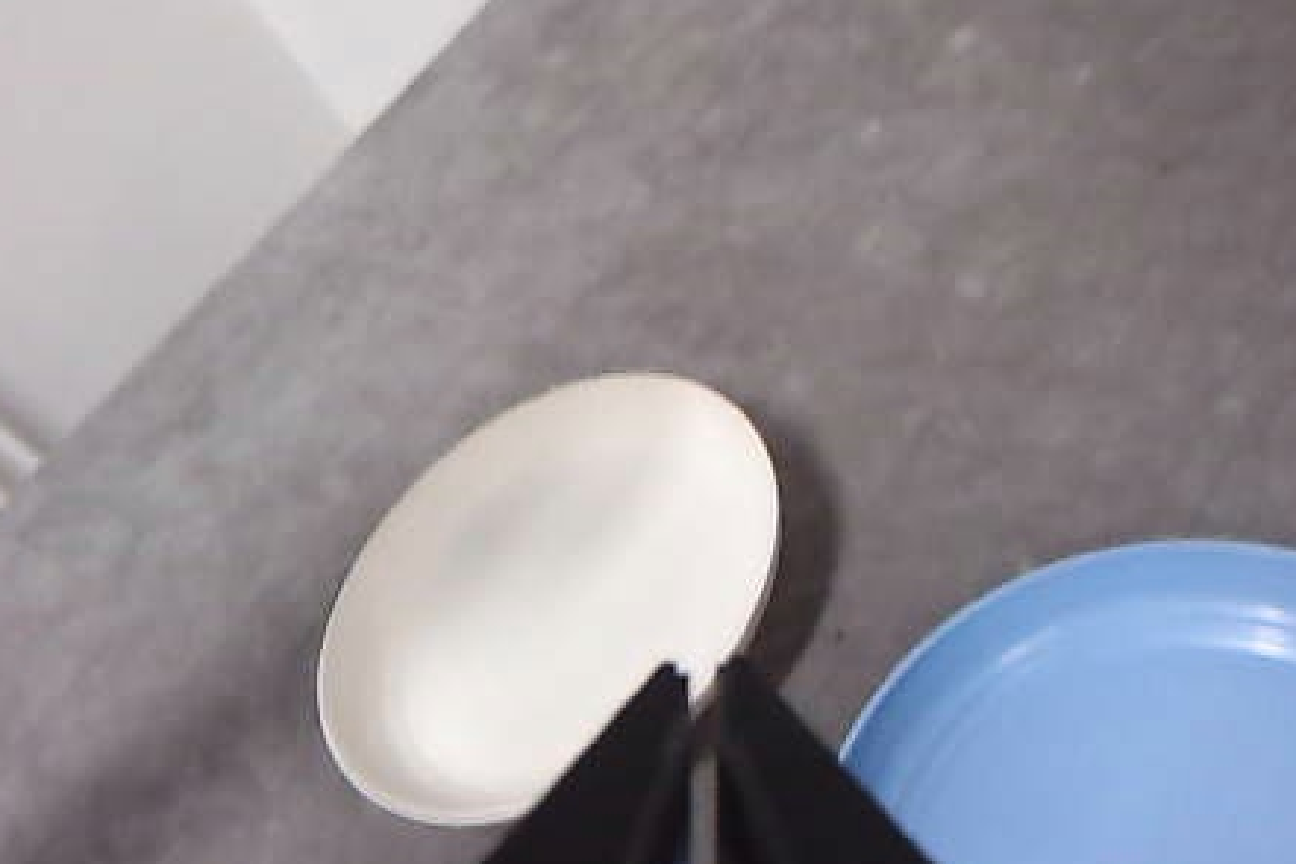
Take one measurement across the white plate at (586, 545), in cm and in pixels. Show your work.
Physical size ~ 19.4 cm
Edge pixels: (325, 734), (762, 447)
Size in the image = sqrt((762 - 325)**2 + (734 - 447)**2) = 523 px
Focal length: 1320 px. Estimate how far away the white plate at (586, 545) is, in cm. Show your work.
Distance from the camera = focal length * physical size / size in the image = 1320 * 19.4 / 523 = 49.0 cm
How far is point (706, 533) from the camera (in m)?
0.500
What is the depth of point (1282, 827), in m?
0.352
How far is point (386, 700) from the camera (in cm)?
51.4
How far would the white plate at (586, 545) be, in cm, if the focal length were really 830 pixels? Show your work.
Distance from the camera = focal length * physical size / size in the image = 830 * 19.4 / 523 = 30.8 cm
